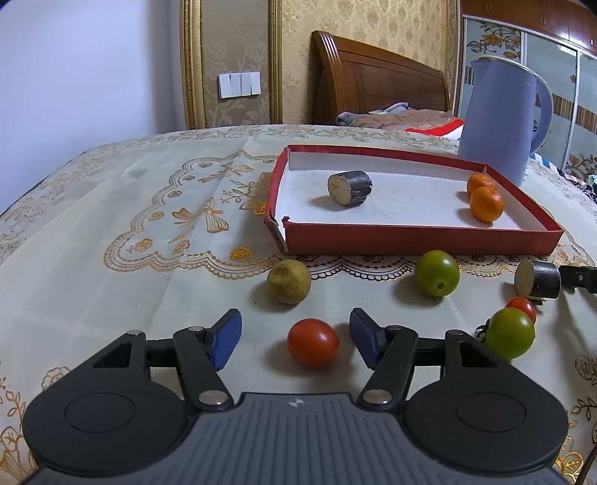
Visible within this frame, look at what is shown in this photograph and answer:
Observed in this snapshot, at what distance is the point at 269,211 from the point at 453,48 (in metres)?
3.293

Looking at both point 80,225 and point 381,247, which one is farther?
point 80,225

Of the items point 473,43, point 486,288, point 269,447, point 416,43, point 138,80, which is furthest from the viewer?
point 473,43

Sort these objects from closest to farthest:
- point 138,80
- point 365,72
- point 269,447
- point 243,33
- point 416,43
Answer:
point 269,447
point 138,80
point 243,33
point 365,72
point 416,43

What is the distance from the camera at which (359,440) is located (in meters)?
0.046

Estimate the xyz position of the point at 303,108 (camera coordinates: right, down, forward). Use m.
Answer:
(0.033, -0.645, 1.178)

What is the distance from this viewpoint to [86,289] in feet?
0.600

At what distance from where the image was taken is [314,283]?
20.0 centimetres

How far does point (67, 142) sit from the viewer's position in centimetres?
59.3

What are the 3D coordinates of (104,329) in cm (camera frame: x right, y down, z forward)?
(-13.3, 5.6, 15.5)

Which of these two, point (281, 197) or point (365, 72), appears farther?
point (365, 72)

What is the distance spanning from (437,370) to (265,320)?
10.9cm

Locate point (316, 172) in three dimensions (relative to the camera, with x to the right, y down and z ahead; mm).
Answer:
(27, -100, 360)

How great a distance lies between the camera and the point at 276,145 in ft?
1.558

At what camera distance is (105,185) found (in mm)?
341

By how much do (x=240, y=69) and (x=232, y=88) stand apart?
0.083 meters

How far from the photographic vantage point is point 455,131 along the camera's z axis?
1.389 meters

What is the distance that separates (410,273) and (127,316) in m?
0.215

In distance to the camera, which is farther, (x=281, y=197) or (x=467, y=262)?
(x=281, y=197)

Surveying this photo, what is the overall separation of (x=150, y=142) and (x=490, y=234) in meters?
0.673

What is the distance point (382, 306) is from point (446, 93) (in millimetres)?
2832

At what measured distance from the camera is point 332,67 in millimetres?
1062

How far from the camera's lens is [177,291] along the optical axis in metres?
0.186
